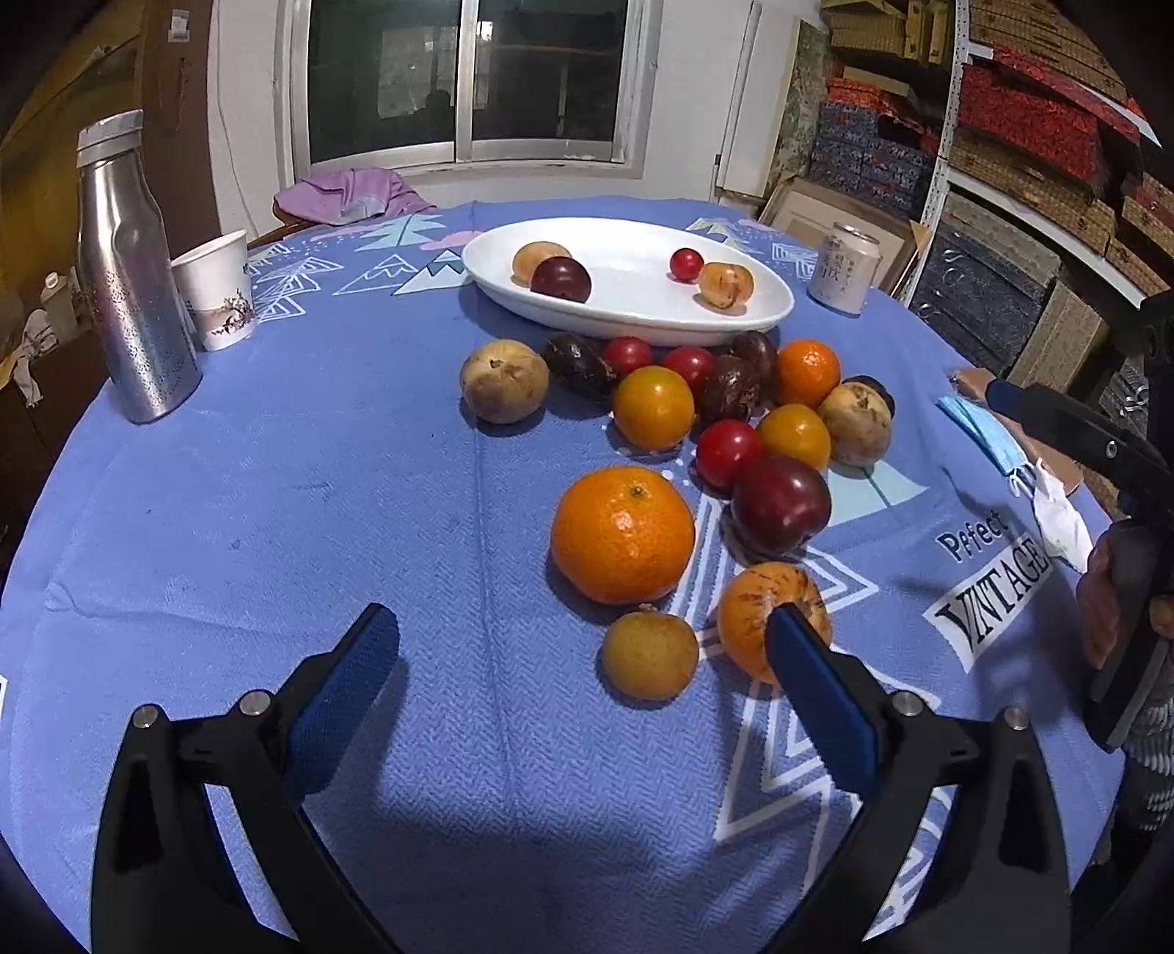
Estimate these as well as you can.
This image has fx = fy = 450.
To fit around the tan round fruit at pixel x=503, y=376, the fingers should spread 4.0 cm.
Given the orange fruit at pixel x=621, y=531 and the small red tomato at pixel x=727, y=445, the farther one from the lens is the small red tomato.
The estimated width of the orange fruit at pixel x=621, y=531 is 4.6 cm.
